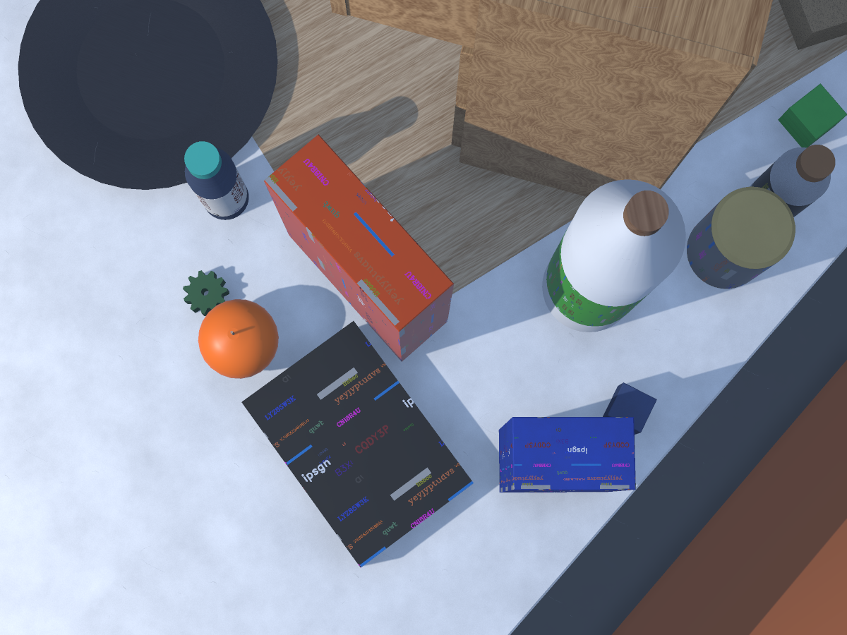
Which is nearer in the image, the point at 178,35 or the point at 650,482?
the point at 178,35

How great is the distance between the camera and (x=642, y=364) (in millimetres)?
1187

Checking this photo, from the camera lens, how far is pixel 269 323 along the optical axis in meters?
1.139

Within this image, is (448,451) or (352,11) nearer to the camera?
(352,11)

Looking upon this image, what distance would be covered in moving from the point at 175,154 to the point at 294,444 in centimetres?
30.4

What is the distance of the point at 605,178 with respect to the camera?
1.134m

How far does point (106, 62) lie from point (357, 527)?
0.514m

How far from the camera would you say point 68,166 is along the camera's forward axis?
121.2 cm

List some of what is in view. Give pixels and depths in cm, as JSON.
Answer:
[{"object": "plate", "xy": [145, 82], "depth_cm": 122.0}, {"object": "can", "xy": [741, 238], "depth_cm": 109.3}]

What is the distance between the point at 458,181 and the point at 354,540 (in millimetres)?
356

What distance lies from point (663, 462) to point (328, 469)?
3.553 feet

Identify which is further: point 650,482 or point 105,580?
point 650,482

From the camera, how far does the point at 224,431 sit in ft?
3.854

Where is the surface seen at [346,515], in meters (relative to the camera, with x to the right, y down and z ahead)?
(-0.070, 0.180, 1.134)

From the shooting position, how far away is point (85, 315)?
1.190 meters

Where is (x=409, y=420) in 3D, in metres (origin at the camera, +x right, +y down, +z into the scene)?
(-0.013, 0.095, 1.148)

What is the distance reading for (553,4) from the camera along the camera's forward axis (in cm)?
82.1

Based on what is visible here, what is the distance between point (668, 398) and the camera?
46.54 inches
